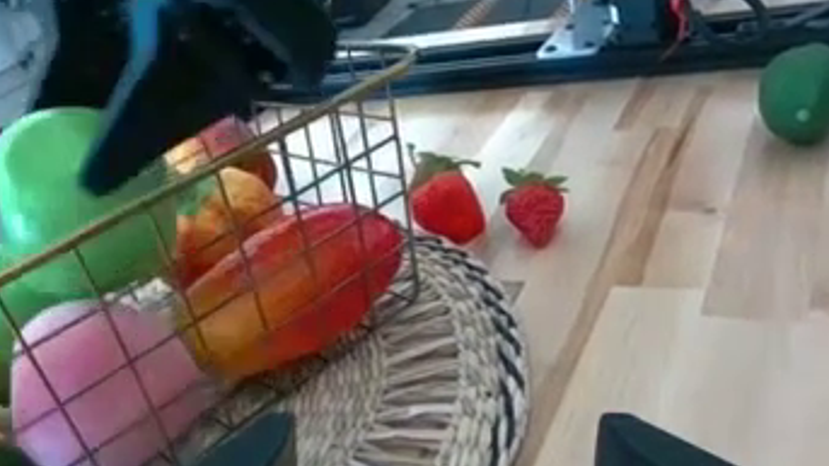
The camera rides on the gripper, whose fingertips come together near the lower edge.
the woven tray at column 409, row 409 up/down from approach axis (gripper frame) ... down 95 millimetres
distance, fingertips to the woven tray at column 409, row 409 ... 219 millimetres
